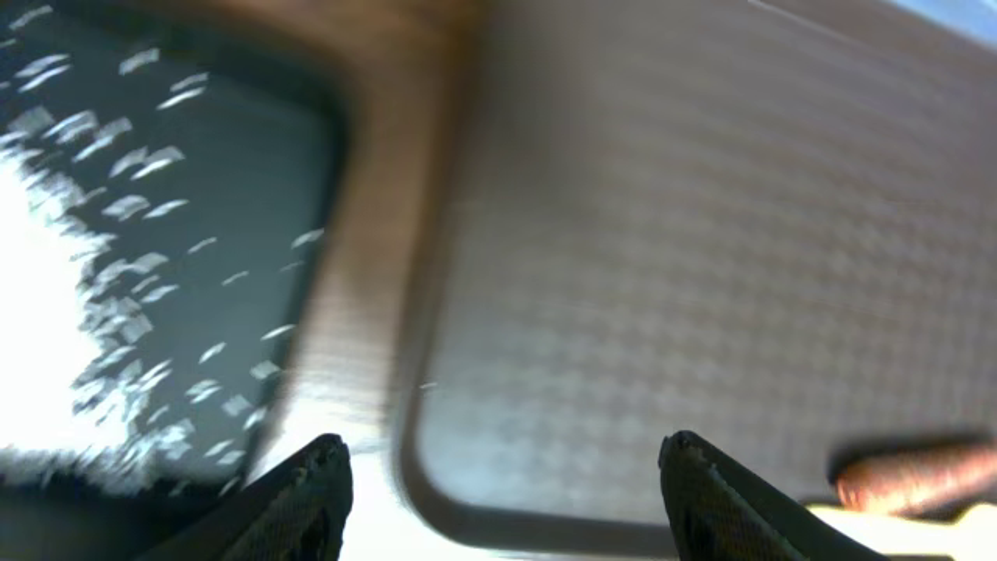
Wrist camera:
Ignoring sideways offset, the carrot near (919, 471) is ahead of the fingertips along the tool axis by 12.7 cm.
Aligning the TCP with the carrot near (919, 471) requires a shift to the right.
